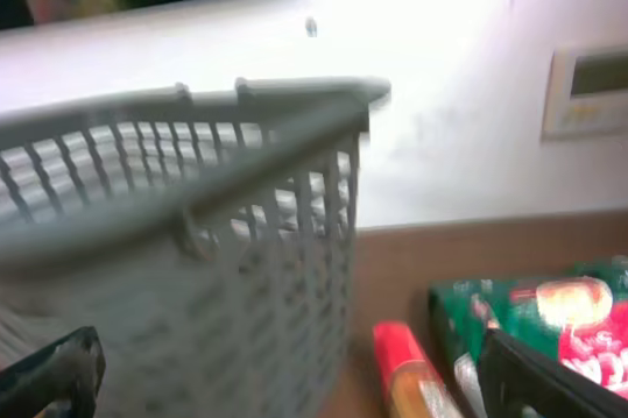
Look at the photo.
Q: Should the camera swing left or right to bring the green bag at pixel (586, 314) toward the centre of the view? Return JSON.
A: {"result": "right"}
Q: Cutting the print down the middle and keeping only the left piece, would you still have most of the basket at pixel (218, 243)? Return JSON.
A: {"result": "yes"}
